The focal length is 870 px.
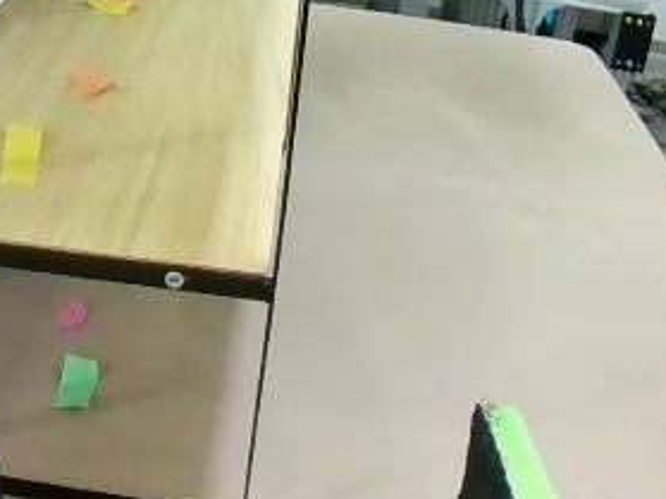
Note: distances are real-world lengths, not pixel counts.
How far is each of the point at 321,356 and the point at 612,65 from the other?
171.6 centimetres

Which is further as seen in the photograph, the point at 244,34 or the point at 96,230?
the point at 244,34

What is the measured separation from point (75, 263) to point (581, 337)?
1.278 ft

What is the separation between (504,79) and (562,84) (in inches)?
2.85

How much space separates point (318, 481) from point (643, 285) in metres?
0.335

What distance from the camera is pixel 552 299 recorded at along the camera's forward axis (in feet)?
2.040

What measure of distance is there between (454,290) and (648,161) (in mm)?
343

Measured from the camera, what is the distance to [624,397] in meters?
0.547

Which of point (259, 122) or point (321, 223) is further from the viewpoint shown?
point (321, 223)

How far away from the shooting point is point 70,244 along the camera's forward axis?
32.3 centimetres

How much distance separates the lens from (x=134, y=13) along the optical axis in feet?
1.750

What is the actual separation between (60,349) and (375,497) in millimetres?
206

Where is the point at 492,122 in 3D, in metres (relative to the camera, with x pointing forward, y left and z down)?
(0.856, -0.163, -0.124)

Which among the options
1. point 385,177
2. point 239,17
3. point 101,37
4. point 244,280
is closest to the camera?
point 244,280

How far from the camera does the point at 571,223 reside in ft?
2.355

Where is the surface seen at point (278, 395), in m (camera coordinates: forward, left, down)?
(0.501, 0.030, 0.085)

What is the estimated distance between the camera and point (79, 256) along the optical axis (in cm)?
32.1

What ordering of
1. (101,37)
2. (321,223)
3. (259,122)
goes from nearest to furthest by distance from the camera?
(259,122) → (101,37) → (321,223)

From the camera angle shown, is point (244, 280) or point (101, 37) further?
point (101, 37)

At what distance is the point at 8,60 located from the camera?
0.450 meters

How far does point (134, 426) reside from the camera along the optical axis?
46.4 centimetres

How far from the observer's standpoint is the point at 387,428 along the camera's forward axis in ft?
1.625

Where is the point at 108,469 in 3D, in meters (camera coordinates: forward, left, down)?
(0.436, 0.115, 0.117)
